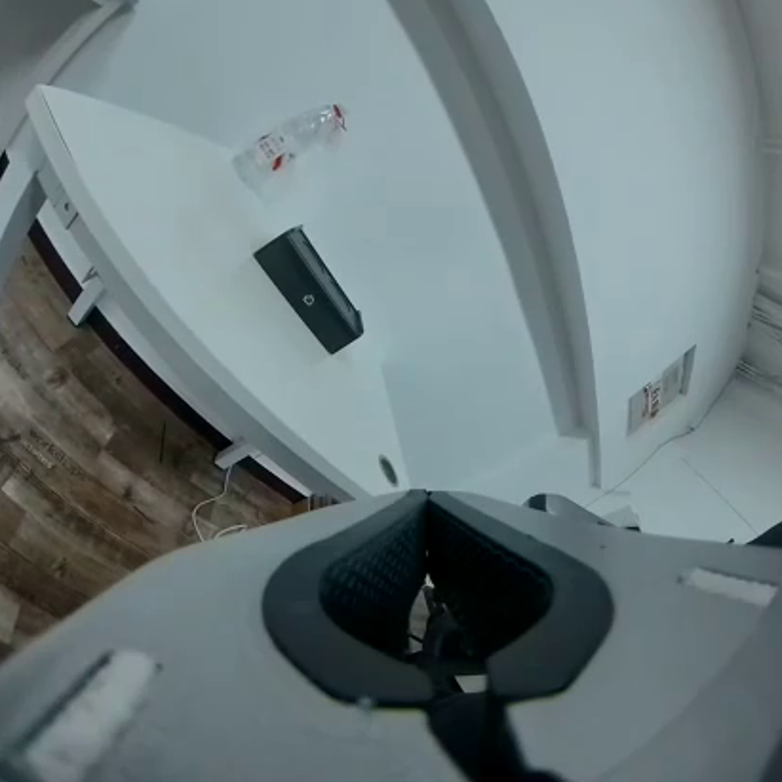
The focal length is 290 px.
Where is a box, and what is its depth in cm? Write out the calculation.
Pixel: (309, 288)
Opposite edges: (274, 239), (351, 341)
Apparent size = sqrt((351 - 274)**2 + (341 - 239)**2) = 128 px
Real size ~ 22.9 cm
Distance from the camera = focal length * real size / apparent size = 290 * 22.9 / 128 = 51.9 cm
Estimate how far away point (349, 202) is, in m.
0.70
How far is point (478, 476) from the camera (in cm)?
139.4
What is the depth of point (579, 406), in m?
1.36
